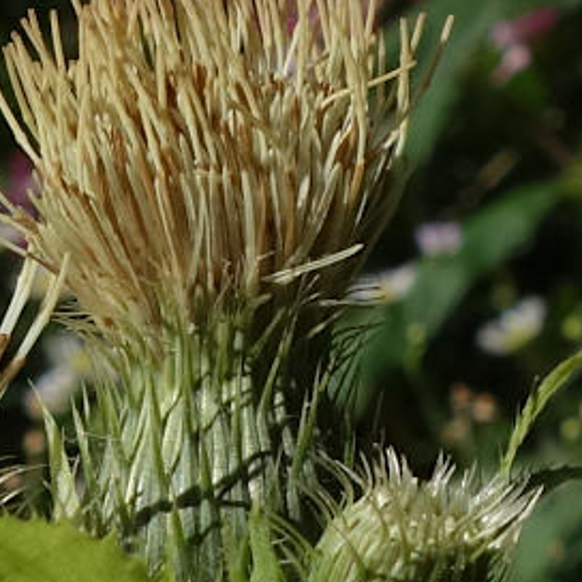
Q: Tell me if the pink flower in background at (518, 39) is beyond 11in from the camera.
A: yes
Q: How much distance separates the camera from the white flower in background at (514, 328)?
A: approximately 24.1in
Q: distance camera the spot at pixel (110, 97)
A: approximately 12.6in
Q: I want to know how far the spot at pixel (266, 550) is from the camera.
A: approximately 12.0in
